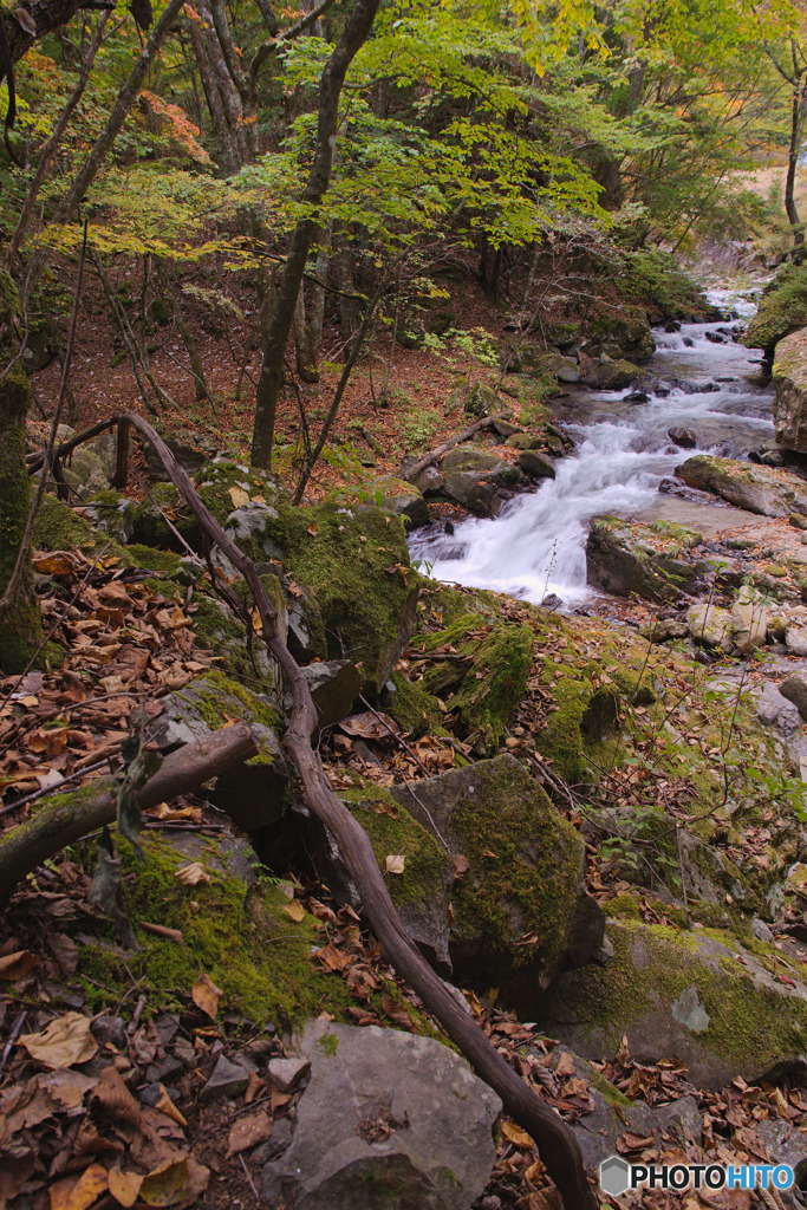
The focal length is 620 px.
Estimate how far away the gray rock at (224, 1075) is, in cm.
159.8
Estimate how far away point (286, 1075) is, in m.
1.700
